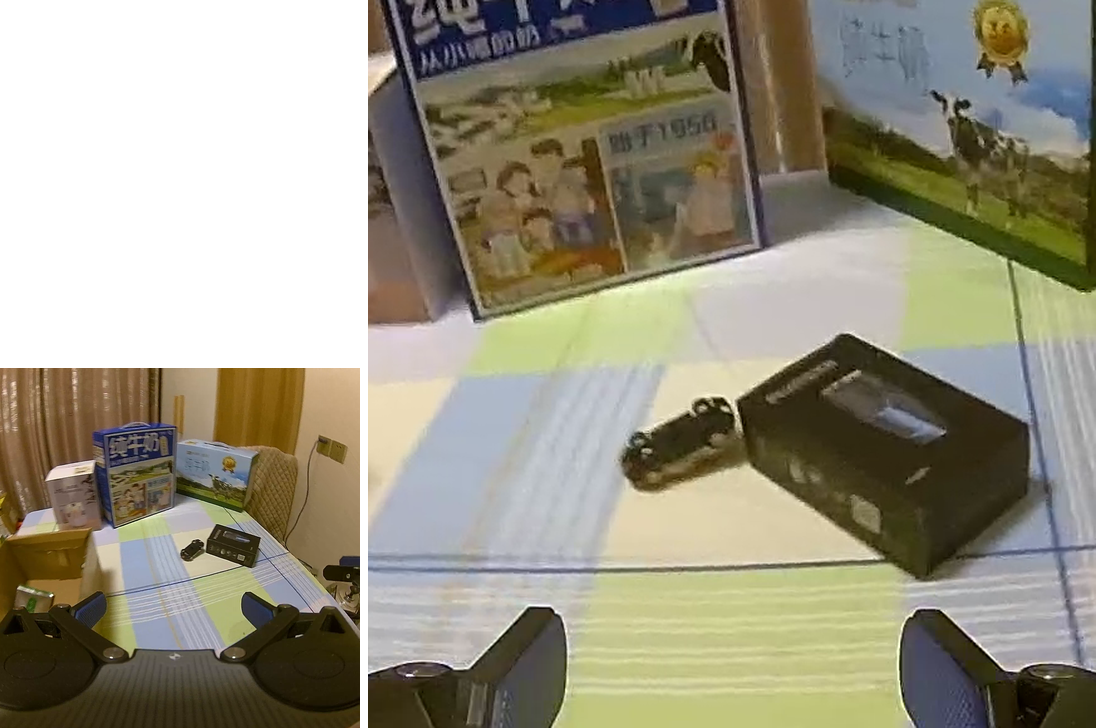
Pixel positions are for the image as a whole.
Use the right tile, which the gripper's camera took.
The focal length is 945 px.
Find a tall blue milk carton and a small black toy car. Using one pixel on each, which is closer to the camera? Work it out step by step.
Tall blue milk carton: at (571, 88), depth ≈ 59.4 cm
Small black toy car: at (680, 441), depth ≈ 50.3 cm
Compare the depths: 50.3 < 59.4
Closer to the camera: small black toy car
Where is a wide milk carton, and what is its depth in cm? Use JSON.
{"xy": [999, 100], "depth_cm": 57.6}
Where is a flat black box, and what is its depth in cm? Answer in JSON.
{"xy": [886, 454], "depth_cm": 42.8}
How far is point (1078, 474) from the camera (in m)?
0.460
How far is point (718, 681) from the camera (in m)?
0.392
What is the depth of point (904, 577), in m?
0.425
